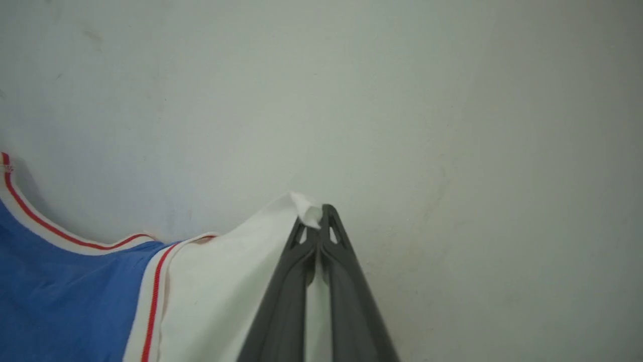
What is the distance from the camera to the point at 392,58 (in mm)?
177

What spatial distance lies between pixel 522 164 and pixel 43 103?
388 millimetres

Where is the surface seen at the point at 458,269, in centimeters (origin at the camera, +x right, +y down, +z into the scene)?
(12.2, 7.9, 21.6)

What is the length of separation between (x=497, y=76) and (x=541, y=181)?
9.2cm

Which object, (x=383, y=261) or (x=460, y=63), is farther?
(x=383, y=261)

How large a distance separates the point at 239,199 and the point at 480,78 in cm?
20.7

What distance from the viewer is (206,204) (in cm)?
20.9

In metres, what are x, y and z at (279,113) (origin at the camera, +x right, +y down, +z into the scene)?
(-0.031, -0.050, 0.189)

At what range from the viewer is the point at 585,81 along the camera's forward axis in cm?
16.8

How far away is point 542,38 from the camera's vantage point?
165mm

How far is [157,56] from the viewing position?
18.5 centimetres

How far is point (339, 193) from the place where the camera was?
0.664ft

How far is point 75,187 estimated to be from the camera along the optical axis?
0.688 feet

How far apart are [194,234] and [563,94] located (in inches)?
12.18

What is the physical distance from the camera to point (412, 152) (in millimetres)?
193
